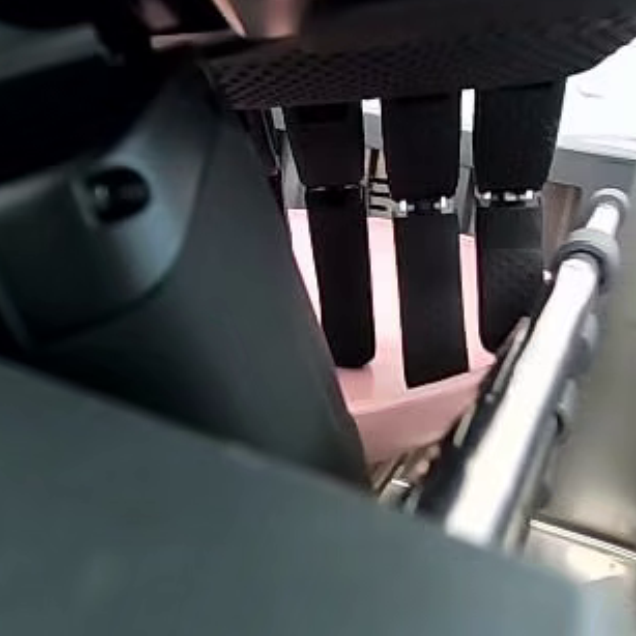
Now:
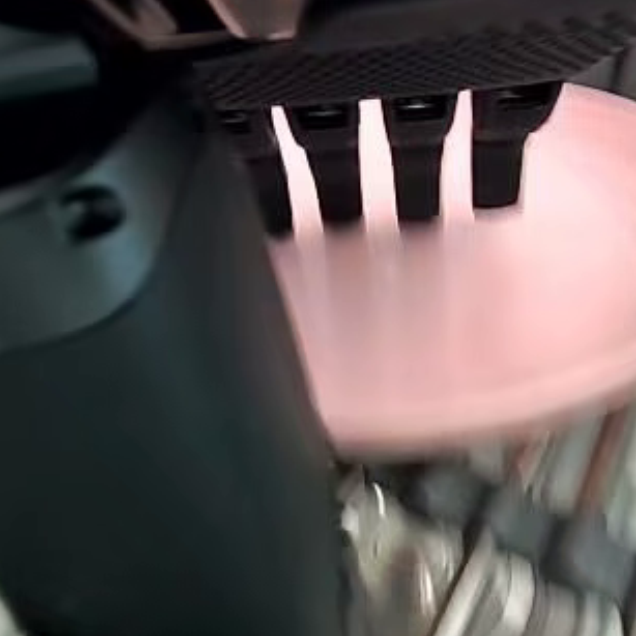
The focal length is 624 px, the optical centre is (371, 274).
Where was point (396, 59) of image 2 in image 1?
on the gripper
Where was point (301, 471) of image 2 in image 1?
on the gripper
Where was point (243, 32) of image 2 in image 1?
on the gripper
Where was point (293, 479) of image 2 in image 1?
on the gripper
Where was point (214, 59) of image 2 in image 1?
on the gripper
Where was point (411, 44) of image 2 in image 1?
on the gripper
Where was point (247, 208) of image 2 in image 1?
on the gripper
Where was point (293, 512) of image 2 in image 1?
on the gripper
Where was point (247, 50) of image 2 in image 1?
on the gripper
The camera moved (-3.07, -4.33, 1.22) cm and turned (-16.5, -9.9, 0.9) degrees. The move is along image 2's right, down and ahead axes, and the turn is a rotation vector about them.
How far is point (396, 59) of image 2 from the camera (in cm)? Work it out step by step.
Match in image 1: it moves with the camera, so can't triangulate
Estimated depth ≈ 6.7 cm
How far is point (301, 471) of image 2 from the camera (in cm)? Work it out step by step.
Match in image 1: it moves with the camera, so can't triangulate
Estimated depth ≈ 7.0 cm
